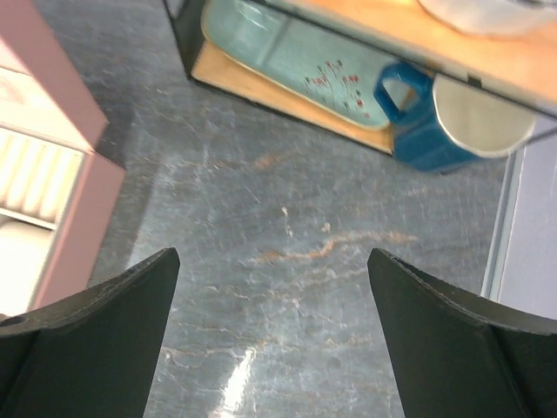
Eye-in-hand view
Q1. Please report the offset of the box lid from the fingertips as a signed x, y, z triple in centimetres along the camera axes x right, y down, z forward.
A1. (-18.2, -10.0, 11.0)

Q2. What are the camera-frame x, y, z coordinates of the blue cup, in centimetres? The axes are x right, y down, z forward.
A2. (13.2, -6.2, 24.9)

